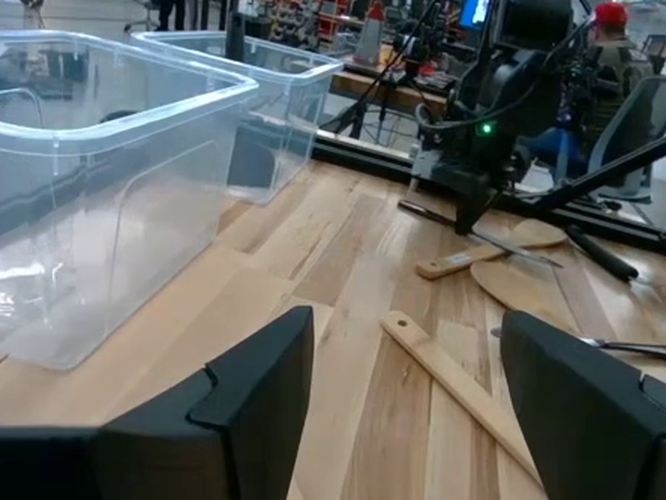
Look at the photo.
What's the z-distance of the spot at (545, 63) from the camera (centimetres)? About 45.7 cm from the camera.
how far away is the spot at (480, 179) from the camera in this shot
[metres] 0.573 m.
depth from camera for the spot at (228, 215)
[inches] Looks like 22.4 in.
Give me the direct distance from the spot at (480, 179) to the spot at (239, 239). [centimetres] approx 29.0 cm
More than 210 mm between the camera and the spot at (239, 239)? yes
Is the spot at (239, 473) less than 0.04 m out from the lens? no
